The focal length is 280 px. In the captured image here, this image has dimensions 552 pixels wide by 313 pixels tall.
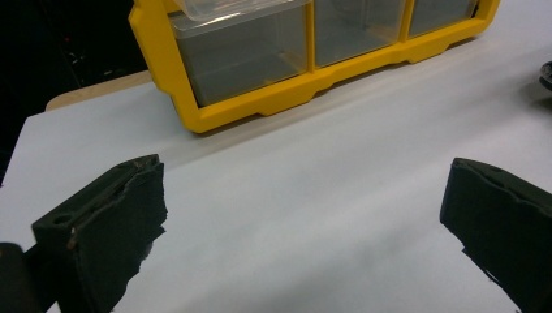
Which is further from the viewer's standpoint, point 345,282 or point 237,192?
point 237,192

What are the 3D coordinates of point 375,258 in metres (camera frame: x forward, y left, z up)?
(0.166, -0.059, -0.060)

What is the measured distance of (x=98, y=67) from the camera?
5.196 feet

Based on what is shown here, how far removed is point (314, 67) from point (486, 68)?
0.19 m

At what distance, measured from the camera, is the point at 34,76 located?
3.618ft

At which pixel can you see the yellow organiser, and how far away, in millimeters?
(261,103), 269 millimeters

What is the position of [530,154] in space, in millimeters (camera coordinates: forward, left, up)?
(212, -193, 2)

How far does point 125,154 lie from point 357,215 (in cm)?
21.2

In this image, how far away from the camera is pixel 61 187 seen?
0.24 meters

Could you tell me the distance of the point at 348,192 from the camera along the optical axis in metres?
0.20

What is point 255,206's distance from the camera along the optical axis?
203 millimetres

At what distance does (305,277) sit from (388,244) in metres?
0.06

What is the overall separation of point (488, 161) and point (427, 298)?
12.6 cm

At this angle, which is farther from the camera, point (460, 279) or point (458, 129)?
point (458, 129)

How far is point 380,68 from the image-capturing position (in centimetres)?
33.1

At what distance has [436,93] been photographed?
28.3cm

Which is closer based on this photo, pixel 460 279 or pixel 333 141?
pixel 460 279

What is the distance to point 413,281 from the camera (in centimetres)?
15.4
